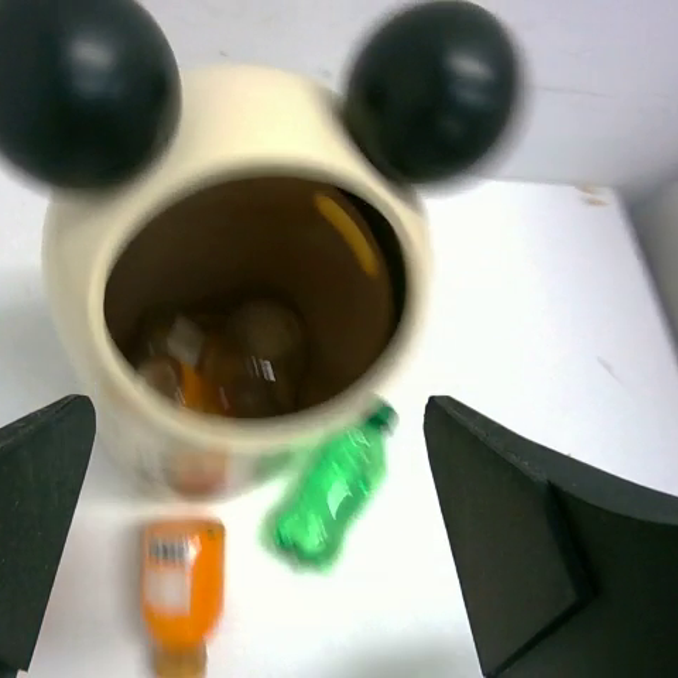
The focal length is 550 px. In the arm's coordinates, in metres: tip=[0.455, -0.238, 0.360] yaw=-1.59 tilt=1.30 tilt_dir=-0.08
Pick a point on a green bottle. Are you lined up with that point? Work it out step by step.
Green bottle: pixel (308, 526)
Spot straight below the gripper: (192, 522)
Error right in the picture ≈ 0.097 m
Error up in the picture ≈ 0.001 m
Picture right, in the arm's axes = (cos(yaw), sin(yaw)) = (cos(-1.59), sin(-1.59)) = (-0.019, -1.000)
Picture up, in the arm's axes = (-sin(yaw), cos(yaw)) = (1.000, -0.019)
Move = error right × picture right + error up × picture up = 0.097 × (-0.019, -1.000) + 0.001 × (1.000, -0.019) = (-0.001, -0.097) m
Goal = tip + move = (0.455, -0.238) + (-0.001, -0.097) = (0.454, -0.335) m
Distance to move = √((-0.001)² + (-0.097)²) = 0.097 m
Lined up (within 0.02 m)? 0.097 ≥ 0.02, so no
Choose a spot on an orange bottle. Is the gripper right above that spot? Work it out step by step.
Orange bottle: pixel (182, 572)
Spot straight below the gripper: (192, 522)
Error right in the picture ≈ -0.005 m
Error up in the picture ≈ -0.036 m
Picture right, in the arm's axes = (cos(yaw), sin(yaw)) = (cos(-1.59), sin(-1.59)) = (-0.019, -1.000)
Picture up, in the arm's axes = (-sin(yaw), cos(yaw)) = (1.000, -0.019)
Move = error right × picture right + error up × picture up = -0.005 × (-0.019, -1.000) + (-0.036) × (1.000, -0.019) = (-0.036, 0.006) m
Goal = tip + move = (0.455, -0.238) + (-0.036, 0.006) = (0.419, -0.232) m
Distance to move = √((-0.036)² + 0.006²) = 0.036 m
Lined up (within 0.02 m)? 0.036 ≥ 0.02, so no
